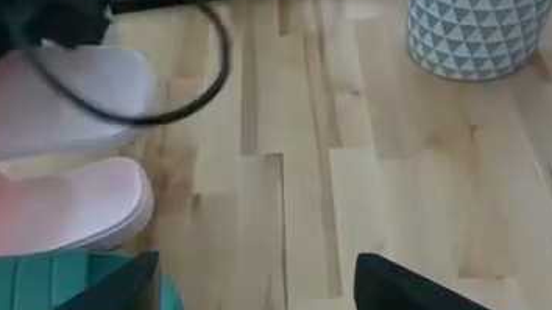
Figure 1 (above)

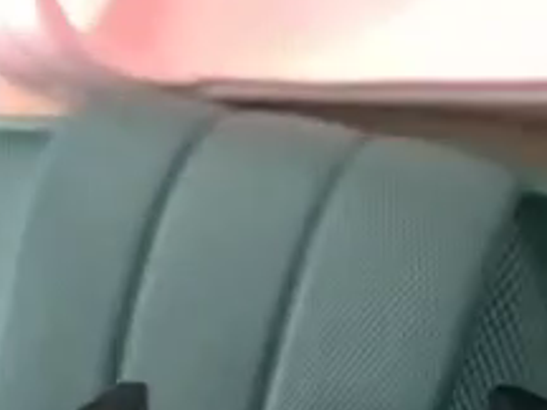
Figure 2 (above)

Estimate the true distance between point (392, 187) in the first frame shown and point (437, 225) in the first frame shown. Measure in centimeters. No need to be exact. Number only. 5
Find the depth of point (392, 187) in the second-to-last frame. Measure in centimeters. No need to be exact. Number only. 49
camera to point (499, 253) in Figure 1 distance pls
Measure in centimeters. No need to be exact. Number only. 43
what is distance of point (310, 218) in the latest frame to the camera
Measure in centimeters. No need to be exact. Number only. 11
